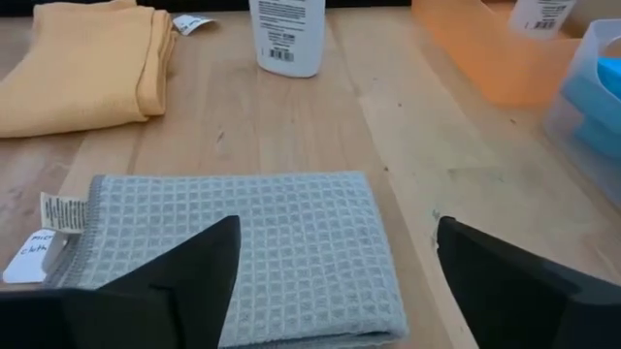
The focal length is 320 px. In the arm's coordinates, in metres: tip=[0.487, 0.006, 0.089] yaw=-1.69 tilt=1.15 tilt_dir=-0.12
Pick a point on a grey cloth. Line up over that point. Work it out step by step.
Grey cloth: at (315, 300)
Going straight down, the gripper lands at: (335, 302)
Error right in the image ≈ -0.009 m
Error up in the image ≈ 0.002 m
Image right, in the arm's axes = (cos(yaw), sin(yaw)) = (cos(-1.69), sin(-1.69)) = (-0.119, -0.993)
Image up, in the arm's axes = (-sin(yaw), cos(yaw)) = (0.993, -0.119)
Move = error right * image right + error up * image up = -0.009 * (-0.119, -0.993) + 0.002 * (0.993, -0.119) = (0.003, 0.009) m
Goal = tip + move = (0.487, 0.006) + (0.003, 0.009) = (0.490, 0.015) m
Length of the move = sqrt(0.003^2 + 0.009^2) = 0.009 m
Already lined up (within 0.02 m)? 0.009 < 0.02, so yes
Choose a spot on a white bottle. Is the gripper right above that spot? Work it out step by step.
White bottle: at (287, 19)
Going straight down, the gripper lands at: (335, 302)
Error right in the image ≈ -0.033 m
Error up in the image ≈ 0.232 m
Image right, in the arm's axes = (cos(yaw), sin(yaw)) = (cos(-1.69), sin(-1.69)) = (-0.119, -0.993)
Image up, in the arm's axes = (-sin(yaw), cos(yaw)) = (0.993, -0.119)
Move = error right * image right + error up * image up = -0.033 * (-0.119, -0.993) + 0.232 * (0.993, -0.119) = (0.234, 0.005) m
Goal = tip + move = (0.487, 0.006) + (0.234, 0.005) = (0.721, 0.011) m
Length of the move = sqrt(0.234^2 + 0.005^2) = 0.234 m
Lined up (within 0.02 m)? 0.234 >= 0.02, so no
